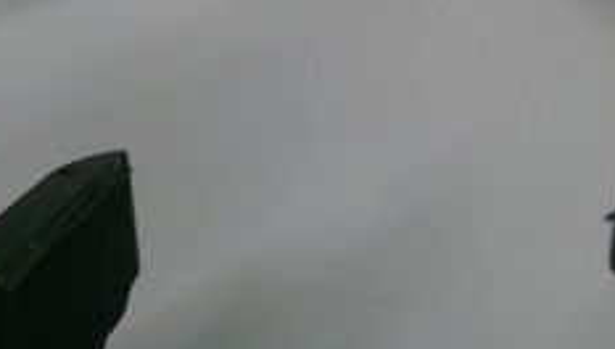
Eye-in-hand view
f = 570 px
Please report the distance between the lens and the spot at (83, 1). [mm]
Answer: The distance between the lens and the spot at (83, 1) is 175 mm.
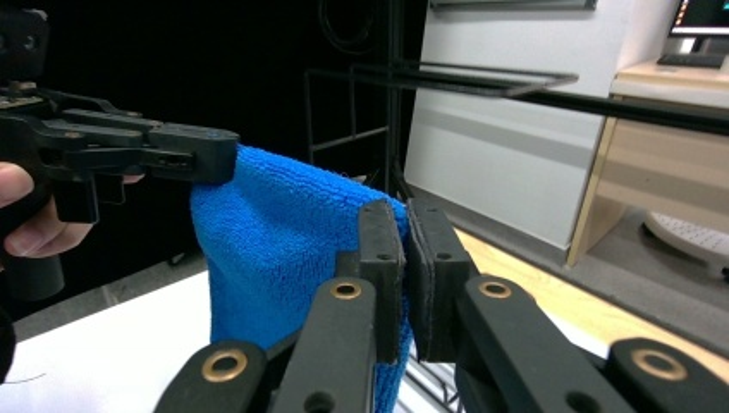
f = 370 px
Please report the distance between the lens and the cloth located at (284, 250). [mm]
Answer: The distance between the lens and the cloth located at (284, 250) is 160 mm.
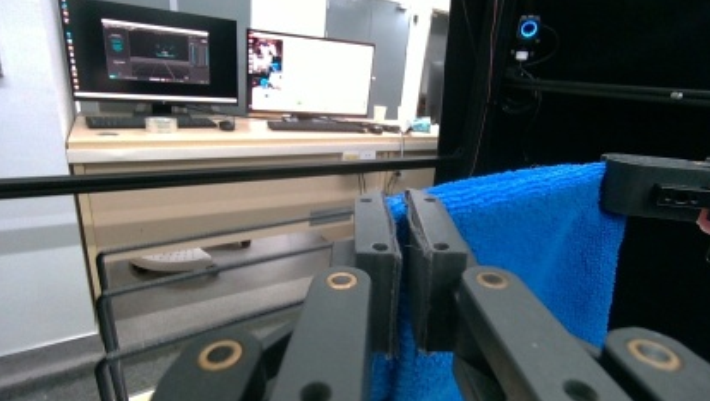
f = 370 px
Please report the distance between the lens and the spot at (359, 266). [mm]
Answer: The distance between the lens and the spot at (359, 266) is 78 mm.
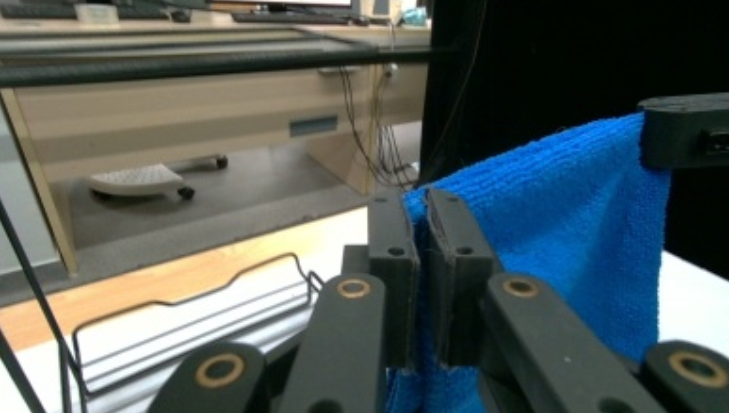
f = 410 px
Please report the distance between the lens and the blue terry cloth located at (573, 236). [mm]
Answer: The distance between the lens and the blue terry cloth located at (573, 236) is 140 mm.
